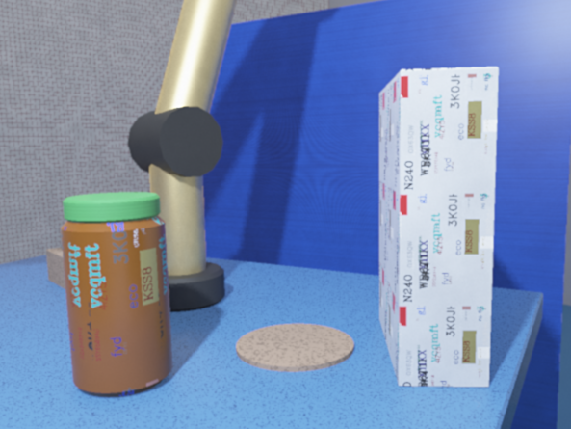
Does the coaster at <295, 347> appear deeper in the image than the box at <437, 224>? Yes or no?
yes
How far is the point at <409, 394> from where the picture was taken?
35.5 centimeters
How far is the jar at <116, 292> from where the picture was taken?
34.8 centimeters
Could you check which is nearer to the camera, the point at <485, 208> or the point at <279, 147>?
the point at <485, 208>
What distance is the point at <221, 306> from the camera at?
56.6 centimeters
Now find how far the jar at <116, 292> is from the coaster at <295, 347>.
15.6 centimeters
How far is the point at <157, 317> from where the picture was taken?
36.8 centimeters
What's the as-the-crow-flies distance from the point at <409, 394> to the point at <157, 317>?
17.9 centimeters
